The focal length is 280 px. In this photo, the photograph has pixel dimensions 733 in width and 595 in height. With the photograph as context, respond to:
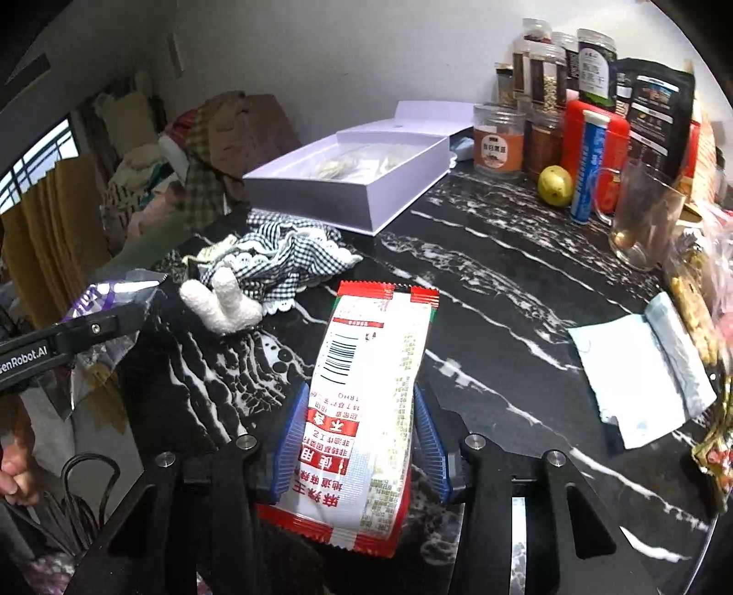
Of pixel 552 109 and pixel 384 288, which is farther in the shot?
pixel 552 109

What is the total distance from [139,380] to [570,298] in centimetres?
39.2

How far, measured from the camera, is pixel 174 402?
6.97 inches

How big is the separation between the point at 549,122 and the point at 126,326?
525 millimetres

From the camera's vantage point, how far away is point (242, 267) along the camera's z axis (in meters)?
0.193

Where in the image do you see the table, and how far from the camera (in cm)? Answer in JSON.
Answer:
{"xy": [504, 284], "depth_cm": 21.4}

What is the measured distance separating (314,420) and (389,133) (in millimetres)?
452

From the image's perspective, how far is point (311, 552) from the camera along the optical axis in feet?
0.345

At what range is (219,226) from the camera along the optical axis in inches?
14.79

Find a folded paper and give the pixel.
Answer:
[641,366]

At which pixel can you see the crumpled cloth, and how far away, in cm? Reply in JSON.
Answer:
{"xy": [292, 256], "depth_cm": 20.6}

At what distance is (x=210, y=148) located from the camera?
2.171ft

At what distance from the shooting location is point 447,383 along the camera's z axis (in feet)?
0.538

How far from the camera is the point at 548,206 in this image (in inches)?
11.70

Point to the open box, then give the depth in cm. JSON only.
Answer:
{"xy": [347, 192], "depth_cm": 26.5}

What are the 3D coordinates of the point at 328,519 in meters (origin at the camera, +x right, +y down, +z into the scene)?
(-0.013, 0.078, 0.086)

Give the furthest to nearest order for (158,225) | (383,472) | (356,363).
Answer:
(158,225)
(356,363)
(383,472)

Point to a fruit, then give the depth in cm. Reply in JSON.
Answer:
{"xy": [555, 186], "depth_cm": 26.4}

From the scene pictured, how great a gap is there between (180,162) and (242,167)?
0.695ft

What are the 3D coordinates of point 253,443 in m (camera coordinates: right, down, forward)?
(-0.032, 0.039, 0.073)

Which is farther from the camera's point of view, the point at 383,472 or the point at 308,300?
the point at 308,300

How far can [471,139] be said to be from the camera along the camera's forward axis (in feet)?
1.400
